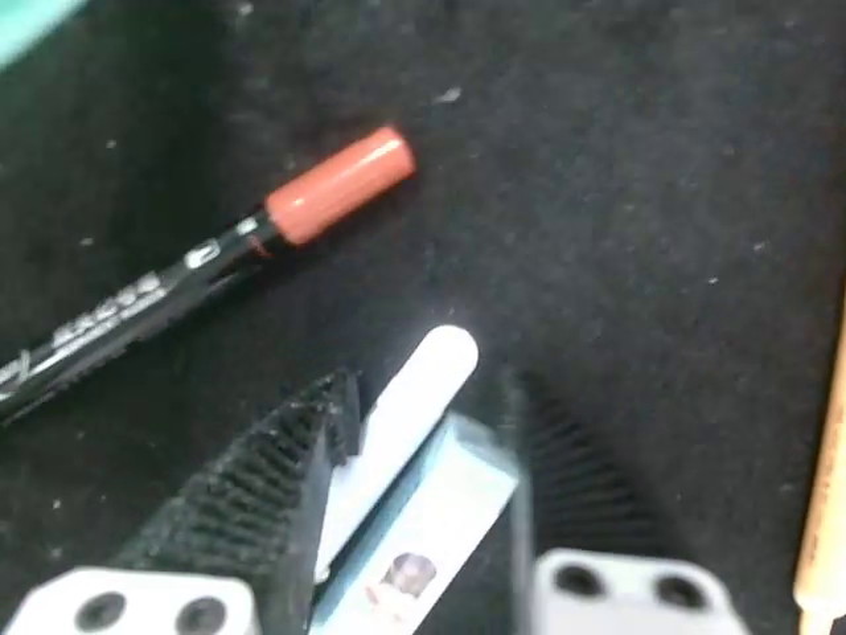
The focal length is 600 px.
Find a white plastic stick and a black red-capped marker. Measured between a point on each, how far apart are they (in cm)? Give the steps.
White plastic stick: at (443, 361), depth ≈ 12.0 cm
Black red-capped marker: at (200, 271), depth ≈ 11.0 cm
Gap across the image ≈ 4.8 cm
Depth gap = 12.0 − 11.0 = 1.0 cm
Total distance = √(gap across the image² + depth gap²) = √(4.8² + 1.0²) = 4.9 cm
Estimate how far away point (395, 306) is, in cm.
12.0
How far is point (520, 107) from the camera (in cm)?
11.0
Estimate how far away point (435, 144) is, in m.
0.111
